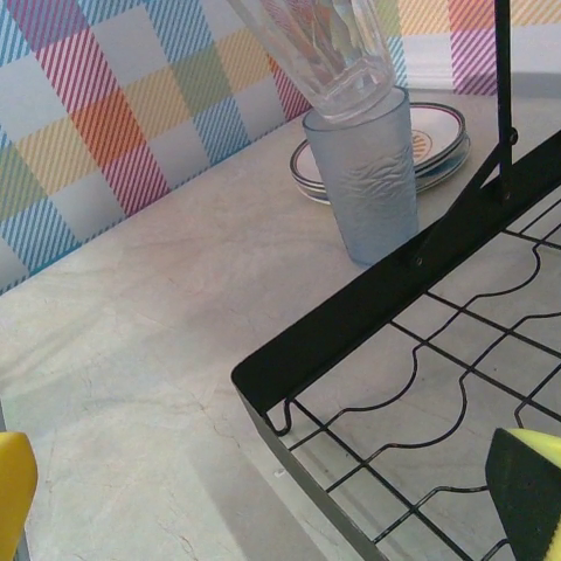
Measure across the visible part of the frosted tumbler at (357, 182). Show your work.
Actual span ≈ 7.1 cm
Edge pixels: (326, 192), (412, 167)
Span in pixels = √((412 − 326)² + (192 − 167)²) = 90 px
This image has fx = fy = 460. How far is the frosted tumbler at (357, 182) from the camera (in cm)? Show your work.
Distance = focal length × actual span / span in pixels = 460 × 7.1 / 90 = 36.3 cm
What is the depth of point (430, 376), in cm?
31.1
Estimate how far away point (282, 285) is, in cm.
44.6
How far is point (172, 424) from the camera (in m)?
0.356
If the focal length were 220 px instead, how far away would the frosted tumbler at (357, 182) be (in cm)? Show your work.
Distance = focal length × actual span / span in pixels = 220 × 7.1 / 90 = 17.4 cm
